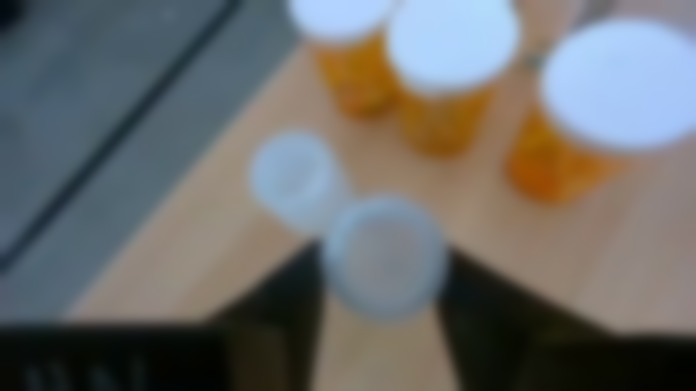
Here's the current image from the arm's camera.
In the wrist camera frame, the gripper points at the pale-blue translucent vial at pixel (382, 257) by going up.
